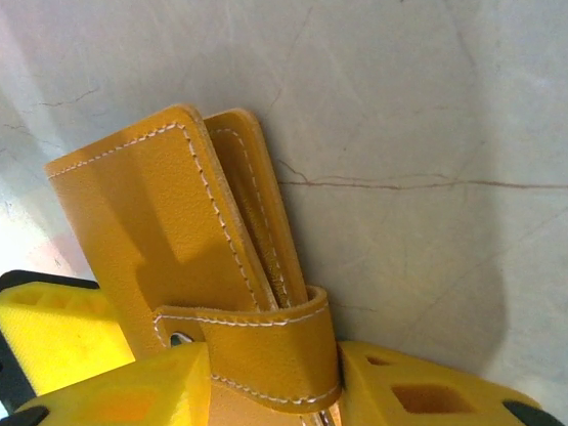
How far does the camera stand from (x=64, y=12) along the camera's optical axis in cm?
10.4

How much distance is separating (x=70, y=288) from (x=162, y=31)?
118 millimetres

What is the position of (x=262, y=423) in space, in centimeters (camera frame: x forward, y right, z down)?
(9.5, -0.5, 5.0)

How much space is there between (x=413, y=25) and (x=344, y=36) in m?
0.011

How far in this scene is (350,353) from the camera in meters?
0.082

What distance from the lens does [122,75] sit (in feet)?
0.327

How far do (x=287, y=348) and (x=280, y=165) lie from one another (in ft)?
0.116

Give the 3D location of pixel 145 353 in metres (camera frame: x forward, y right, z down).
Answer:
(0.116, -0.041, 0.041)

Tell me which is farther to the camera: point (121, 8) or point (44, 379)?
point (44, 379)

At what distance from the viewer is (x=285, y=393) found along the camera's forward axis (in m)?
0.081

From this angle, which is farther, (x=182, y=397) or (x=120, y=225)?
(x=120, y=225)

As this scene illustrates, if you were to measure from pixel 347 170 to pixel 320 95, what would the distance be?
14 mm

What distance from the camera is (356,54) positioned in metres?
0.061

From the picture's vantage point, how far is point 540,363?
64 millimetres

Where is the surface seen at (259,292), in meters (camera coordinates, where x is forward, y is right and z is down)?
(0.079, -0.005, 0.016)

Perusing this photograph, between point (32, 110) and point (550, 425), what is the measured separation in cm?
16.8

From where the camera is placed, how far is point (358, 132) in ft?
0.219

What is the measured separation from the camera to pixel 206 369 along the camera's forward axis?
0.087m

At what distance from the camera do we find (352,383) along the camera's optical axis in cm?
7.8

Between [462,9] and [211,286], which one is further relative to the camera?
[211,286]

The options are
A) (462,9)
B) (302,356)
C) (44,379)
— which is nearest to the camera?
(462,9)

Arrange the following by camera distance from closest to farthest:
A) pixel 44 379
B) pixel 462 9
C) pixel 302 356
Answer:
pixel 462 9 < pixel 302 356 < pixel 44 379

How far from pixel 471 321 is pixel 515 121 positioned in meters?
0.034
